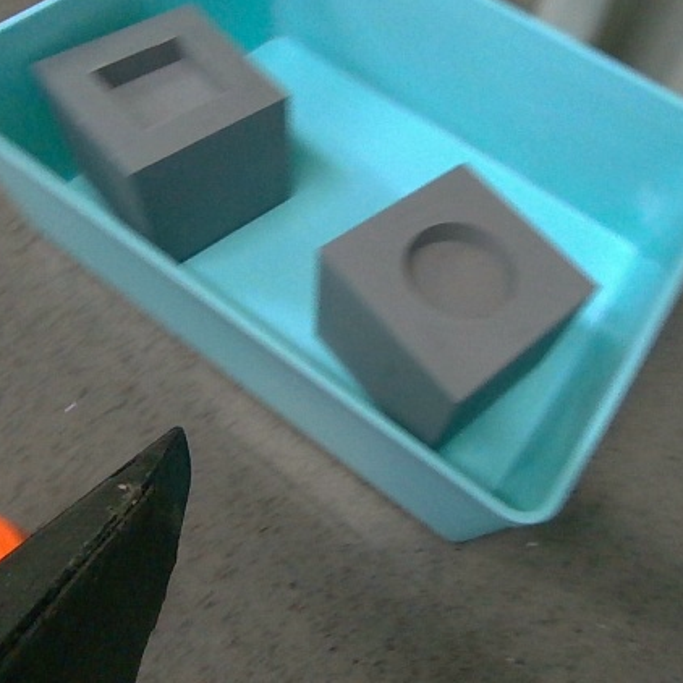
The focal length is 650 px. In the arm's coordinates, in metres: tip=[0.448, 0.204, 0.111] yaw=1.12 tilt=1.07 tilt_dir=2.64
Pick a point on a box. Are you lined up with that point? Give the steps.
Box: at (411, 75)
Where the gripper would land if lowered vertically: (360, 600)
Gap right in the image ≈ 0.018 m
Gap up in the image ≈ 0.283 m
Image right, in the arm's axes = (cos(yaw), sin(yaw)) = (cos(1.12), sin(1.12)) = (0.436, 0.900)
Image up, in the arm's axes = (-sin(yaw), cos(yaw)) = (-0.900, 0.436)
Move = gap right × image right + gap up × image up = 0.018 × (0.436, 0.900) + 0.283 × (-0.900, 0.436) = (-0.247, 0.140) m
New position = tip + move = (0.448, 0.204) + (-0.247, 0.140) = (0.201, 0.344) m
Length of the move = √((-0.247)² + 0.140²) = 0.284 m
Lined up (within 0.02 m)? 0.284 ≥ 0.02, so no
